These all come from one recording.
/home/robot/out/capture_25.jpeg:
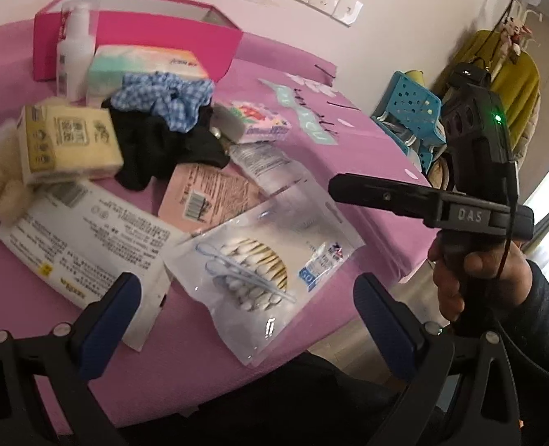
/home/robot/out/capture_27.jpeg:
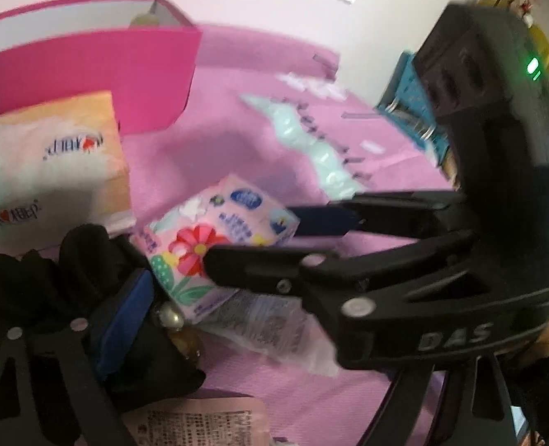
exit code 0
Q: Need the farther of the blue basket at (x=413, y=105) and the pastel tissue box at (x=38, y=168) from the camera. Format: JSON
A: {"answer": "blue basket"}
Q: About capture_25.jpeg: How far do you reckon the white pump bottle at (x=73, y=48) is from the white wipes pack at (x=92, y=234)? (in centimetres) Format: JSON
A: {"answer_cm": 19.8}
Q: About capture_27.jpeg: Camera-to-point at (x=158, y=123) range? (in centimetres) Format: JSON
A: {"answer_cm": 18.8}
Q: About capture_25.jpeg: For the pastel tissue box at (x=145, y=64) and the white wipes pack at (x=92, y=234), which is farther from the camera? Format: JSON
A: {"answer": "pastel tissue box"}
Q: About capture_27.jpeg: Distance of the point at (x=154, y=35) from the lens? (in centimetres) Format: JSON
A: {"answer_cm": 11.9}
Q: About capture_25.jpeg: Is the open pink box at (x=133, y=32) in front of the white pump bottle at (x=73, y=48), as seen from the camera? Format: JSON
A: {"answer": false}
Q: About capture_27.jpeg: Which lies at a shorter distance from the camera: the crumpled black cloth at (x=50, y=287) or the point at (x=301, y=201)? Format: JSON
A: {"answer": "crumpled black cloth at (x=50, y=287)"}
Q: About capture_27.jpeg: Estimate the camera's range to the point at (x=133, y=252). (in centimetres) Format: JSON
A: {"answer_cm": 10.3}
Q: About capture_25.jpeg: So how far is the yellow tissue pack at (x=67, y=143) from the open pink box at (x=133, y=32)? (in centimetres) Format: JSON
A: {"answer_cm": 19.7}
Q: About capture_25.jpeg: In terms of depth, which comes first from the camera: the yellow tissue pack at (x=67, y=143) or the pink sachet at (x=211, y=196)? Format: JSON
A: {"answer": "yellow tissue pack"}
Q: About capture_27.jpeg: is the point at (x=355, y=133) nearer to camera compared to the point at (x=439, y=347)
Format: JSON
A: {"answer": false}
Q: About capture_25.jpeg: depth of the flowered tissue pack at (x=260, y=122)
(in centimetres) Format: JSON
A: {"answer_cm": 23.0}
